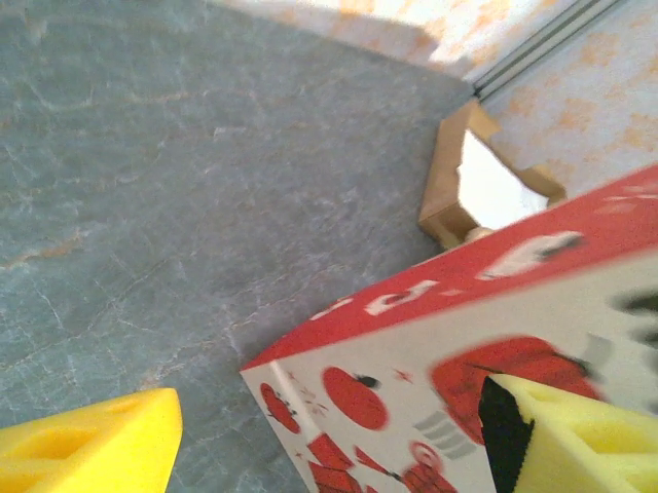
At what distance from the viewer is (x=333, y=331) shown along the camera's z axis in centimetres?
22.0

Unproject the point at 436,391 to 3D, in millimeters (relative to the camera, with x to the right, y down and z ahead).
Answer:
(44, 57, 159)

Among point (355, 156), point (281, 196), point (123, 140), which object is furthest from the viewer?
point (355, 156)

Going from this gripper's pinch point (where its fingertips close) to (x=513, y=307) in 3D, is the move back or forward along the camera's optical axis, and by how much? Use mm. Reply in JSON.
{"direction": "forward", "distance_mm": 29}

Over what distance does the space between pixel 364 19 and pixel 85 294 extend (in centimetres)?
45.6

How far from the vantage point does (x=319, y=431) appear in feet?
0.778

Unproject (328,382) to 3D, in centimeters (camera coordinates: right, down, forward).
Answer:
(0.2, 7.0, 21.0)

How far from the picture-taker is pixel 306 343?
0.755 ft

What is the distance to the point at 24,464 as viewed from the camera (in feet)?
0.198

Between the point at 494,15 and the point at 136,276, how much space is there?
0.592 metres

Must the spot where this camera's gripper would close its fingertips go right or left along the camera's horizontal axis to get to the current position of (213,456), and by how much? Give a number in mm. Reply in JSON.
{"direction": "left", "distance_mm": 71}

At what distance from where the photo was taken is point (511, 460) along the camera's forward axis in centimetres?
7.9

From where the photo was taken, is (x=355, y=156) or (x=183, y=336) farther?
(x=355, y=156)

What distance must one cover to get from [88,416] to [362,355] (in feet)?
0.410

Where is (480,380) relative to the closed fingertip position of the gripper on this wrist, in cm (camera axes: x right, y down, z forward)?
(5.4, 1.2, 4.8)

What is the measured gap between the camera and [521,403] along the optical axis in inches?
2.97

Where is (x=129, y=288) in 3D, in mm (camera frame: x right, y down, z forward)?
(-126, 26, 259)

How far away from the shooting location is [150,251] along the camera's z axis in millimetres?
275

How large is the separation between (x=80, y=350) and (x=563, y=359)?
242 millimetres

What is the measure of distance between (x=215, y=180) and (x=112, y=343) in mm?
144

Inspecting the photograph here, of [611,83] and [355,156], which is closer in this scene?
[355,156]

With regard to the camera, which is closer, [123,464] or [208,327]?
[123,464]

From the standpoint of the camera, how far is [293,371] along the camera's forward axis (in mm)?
230

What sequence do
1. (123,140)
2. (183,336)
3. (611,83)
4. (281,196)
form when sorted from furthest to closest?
(611,83)
(281,196)
(123,140)
(183,336)

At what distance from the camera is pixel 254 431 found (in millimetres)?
271

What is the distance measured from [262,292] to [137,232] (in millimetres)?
99

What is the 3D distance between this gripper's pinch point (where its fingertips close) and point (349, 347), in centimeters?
9.5
